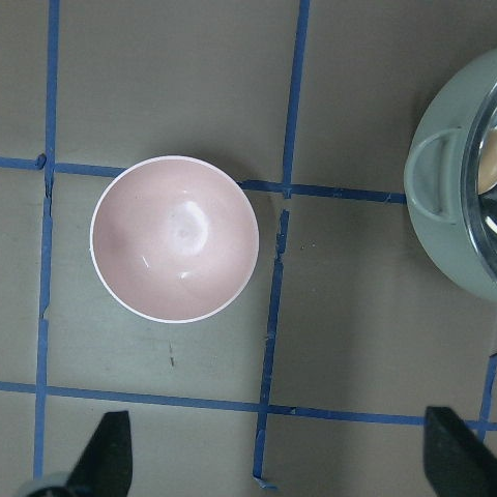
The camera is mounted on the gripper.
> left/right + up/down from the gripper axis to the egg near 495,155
Right: 204 mm; up: 109 mm.
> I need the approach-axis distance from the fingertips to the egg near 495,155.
About 261 mm.
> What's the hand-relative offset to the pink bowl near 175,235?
Left: 76 mm; up: 36 mm; forward: 325 mm.
